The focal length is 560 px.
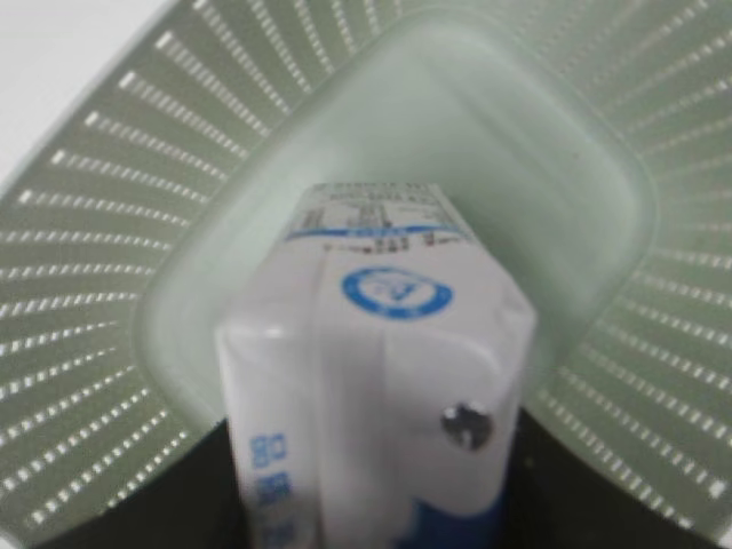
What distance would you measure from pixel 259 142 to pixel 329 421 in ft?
0.495

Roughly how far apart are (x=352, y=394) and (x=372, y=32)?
0.534ft

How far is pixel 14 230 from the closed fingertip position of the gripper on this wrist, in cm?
9.4

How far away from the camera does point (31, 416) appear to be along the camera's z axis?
5.66 inches

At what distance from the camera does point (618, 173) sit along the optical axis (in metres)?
0.202

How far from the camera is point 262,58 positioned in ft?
0.543

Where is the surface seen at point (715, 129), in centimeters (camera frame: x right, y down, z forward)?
(10.6, -3.8, 17.3)

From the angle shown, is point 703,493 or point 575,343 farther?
point 575,343

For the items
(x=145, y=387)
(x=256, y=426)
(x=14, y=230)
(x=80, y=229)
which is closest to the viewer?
(x=256, y=426)

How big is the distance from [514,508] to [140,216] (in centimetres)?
14.2

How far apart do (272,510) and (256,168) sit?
5.77 inches

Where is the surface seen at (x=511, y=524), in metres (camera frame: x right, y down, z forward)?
(0.020, 0.037, 0.078)

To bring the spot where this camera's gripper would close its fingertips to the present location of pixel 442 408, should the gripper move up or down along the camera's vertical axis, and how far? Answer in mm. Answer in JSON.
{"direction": "up", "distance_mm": 19}

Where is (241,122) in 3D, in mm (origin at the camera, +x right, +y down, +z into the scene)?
(-40, -43, 183)

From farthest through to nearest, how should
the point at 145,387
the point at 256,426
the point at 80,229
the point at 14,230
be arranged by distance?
the point at 145,387 → the point at 80,229 → the point at 14,230 → the point at 256,426

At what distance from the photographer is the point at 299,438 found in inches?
2.55

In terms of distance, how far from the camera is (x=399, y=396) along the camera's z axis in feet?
0.200

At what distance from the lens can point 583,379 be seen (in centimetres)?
19.4

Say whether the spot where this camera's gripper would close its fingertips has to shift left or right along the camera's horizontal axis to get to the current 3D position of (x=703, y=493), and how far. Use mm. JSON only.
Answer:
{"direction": "right", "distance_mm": 77}

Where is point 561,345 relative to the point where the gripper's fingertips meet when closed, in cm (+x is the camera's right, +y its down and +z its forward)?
(6.7, -0.3, 8.4)

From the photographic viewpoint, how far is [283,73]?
179mm

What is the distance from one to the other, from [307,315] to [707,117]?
163 mm

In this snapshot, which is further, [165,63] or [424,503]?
[165,63]

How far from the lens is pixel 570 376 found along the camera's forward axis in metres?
0.198

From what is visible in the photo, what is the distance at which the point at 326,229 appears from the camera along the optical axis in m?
0.094

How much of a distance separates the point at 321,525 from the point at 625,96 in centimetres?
17.2

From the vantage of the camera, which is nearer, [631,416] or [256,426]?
[256,426]
